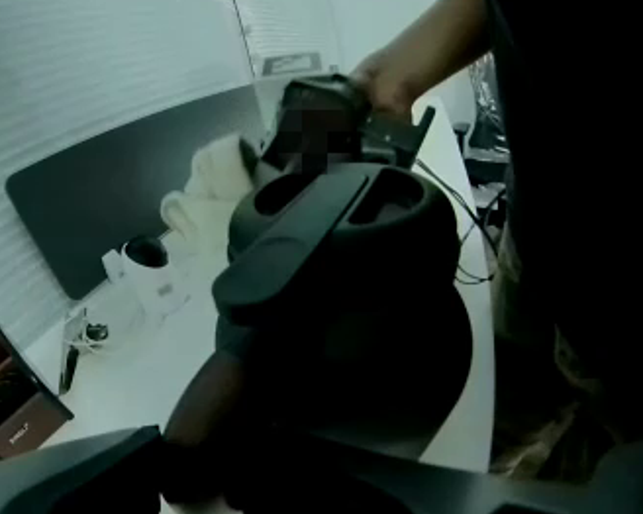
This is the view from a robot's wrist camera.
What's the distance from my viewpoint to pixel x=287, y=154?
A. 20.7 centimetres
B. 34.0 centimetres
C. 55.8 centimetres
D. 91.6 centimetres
A.
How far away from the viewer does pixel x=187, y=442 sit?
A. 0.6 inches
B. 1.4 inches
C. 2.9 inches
C.
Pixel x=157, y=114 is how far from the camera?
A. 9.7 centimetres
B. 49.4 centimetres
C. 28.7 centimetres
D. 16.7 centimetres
B.
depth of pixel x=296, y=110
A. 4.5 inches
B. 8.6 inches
B.
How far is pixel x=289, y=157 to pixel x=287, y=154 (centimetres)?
0.4 centimetres
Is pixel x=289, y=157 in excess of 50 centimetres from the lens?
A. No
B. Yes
A.
